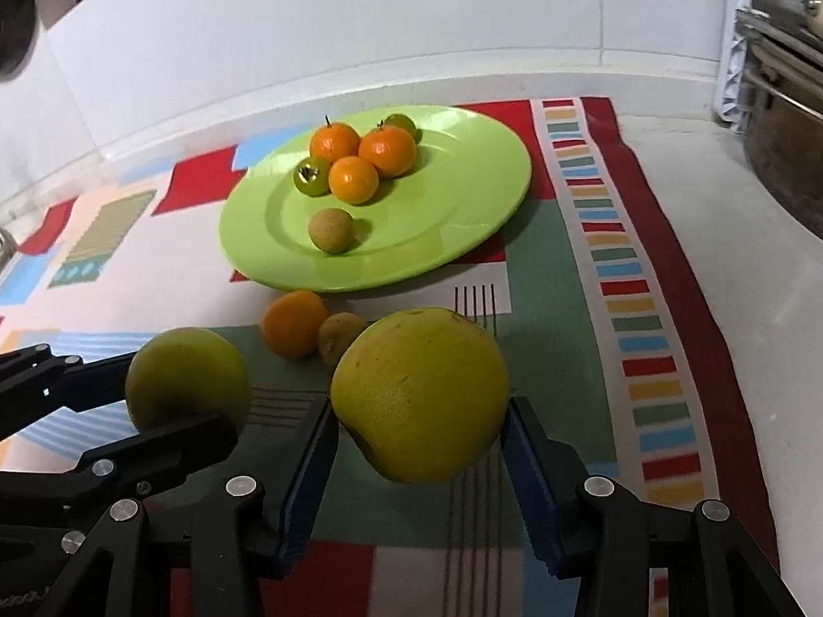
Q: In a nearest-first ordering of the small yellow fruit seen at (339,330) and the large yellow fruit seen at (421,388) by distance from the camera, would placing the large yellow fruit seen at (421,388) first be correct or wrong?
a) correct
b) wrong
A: a
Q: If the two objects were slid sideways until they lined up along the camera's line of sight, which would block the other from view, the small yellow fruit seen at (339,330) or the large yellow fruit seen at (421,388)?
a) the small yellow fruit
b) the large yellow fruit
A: b
